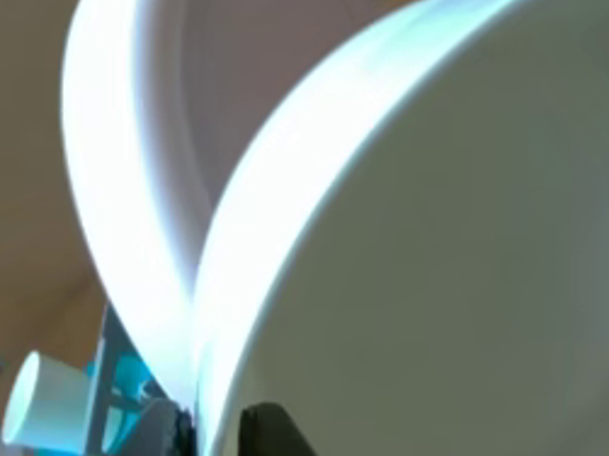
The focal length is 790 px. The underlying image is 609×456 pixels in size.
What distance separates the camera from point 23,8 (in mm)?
550

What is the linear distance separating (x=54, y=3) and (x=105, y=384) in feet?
0.93

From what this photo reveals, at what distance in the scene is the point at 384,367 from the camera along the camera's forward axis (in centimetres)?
12.5

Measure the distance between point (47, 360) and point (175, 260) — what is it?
52.5 centimetres

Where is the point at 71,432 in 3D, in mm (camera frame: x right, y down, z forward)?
(-190, 165, 637)

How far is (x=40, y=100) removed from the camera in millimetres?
648

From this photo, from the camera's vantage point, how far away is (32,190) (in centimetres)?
77.8

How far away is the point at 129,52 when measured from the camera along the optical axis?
164 millimetres

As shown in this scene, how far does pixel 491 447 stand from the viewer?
0.14m

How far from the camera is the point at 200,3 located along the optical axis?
183 mm

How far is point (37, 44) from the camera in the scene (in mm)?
586

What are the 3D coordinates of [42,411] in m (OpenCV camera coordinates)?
(-0.207, 0.144, 0.615)

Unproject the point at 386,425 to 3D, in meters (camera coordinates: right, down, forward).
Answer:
(0.012, 0.030, 0.129)

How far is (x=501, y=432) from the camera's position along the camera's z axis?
13.5 centimetres
